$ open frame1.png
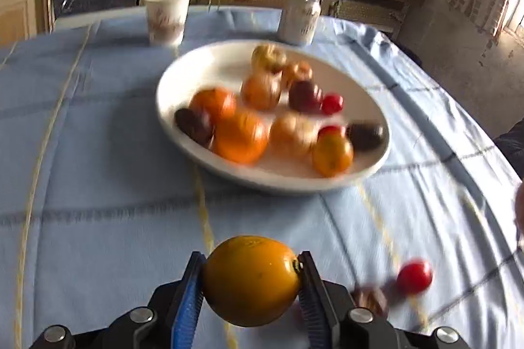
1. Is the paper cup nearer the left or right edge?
left
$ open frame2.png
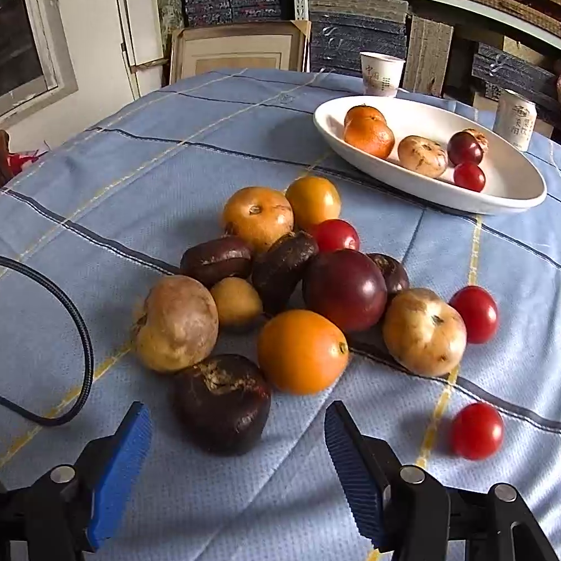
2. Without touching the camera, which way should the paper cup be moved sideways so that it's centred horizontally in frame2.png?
left
